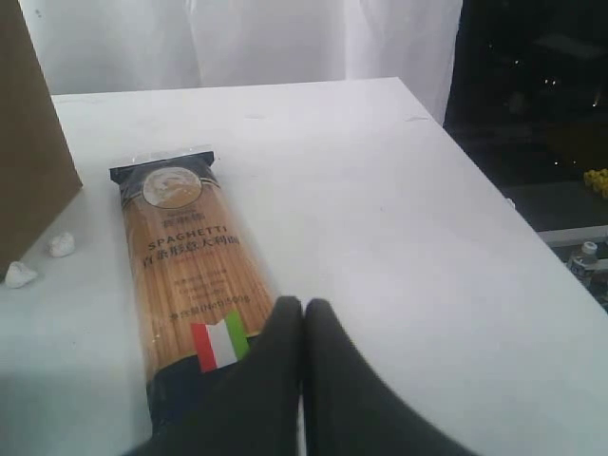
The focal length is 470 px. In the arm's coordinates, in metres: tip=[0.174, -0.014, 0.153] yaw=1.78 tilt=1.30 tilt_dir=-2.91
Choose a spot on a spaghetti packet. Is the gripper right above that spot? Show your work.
Spaghetti packet: pixel (185, 267)
Where the gripper would land: below the picture
Offset right in the picture ≈ -0.089 m
Offset up in the picture ≈ 0.167 m
Picture right, in the arm's axes = (cos(yaw), sin(yaw)) = (cos(1.78), sin(1.78)) = (-0.208, 0.978)
Picture up, in the arm's axes = (-sin(yaw), cos(yaw)) = (-0.978, -0.208)
Move = offset right × picture right + offset up × picture up = -0.089 × (-0.208, 0.978) + 0.167 × (-0.978, -0.208) = (-0.145, -0.122) m
Target = tip + move = (0.174, -0.014) + (-0.145, -0.122) = (0.029, -0.136) m
Distance to move = √((-0.145)² + (-0.122)²) = 0.189 m
Lined up (within 0.02 m)? 0.189 ≥ 0.02, so no
